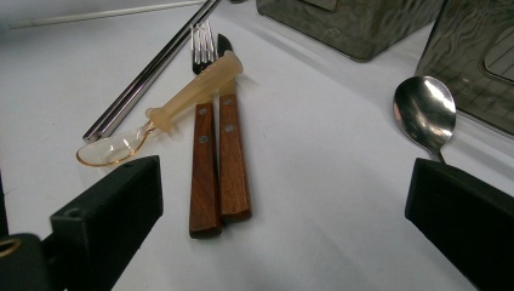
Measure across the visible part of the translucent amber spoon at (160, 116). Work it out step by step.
Real size ≈ 12.4 cm
Opposite edges: (88, 164), (240, 64)
Size in the image = √((240 - 88)² + (164 - 64)²) = 182 px
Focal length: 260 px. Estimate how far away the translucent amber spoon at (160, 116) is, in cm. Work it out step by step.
Distance = focal length · real size / size in the image = 260 · 12.4 / 182 = 17.7 cm
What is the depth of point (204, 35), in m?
0.274
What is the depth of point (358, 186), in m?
0.146
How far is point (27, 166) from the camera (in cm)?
18.1
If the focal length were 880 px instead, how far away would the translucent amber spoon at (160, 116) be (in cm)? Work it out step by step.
Distance = focal length · real size / size in the image = 880 · 12.4 / 182 = 60.0 cm
